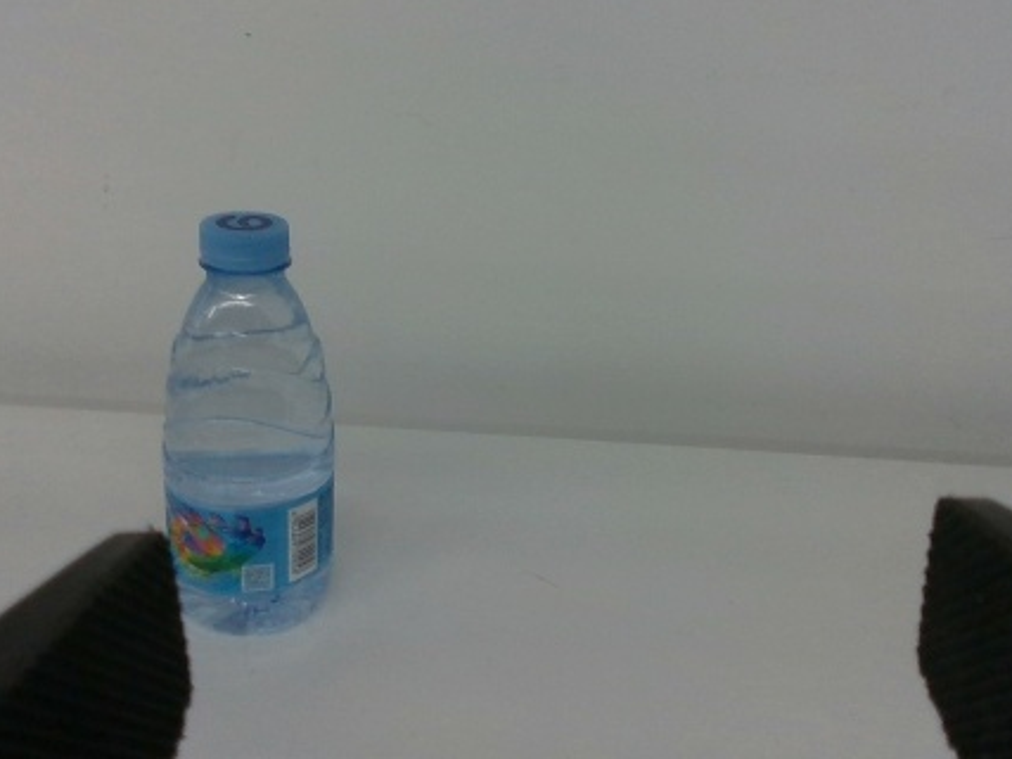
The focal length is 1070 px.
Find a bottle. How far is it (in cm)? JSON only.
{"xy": [250, 399], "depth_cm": 41.7}
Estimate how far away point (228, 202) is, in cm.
63.7
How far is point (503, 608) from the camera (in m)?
0.467
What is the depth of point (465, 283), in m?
0.655
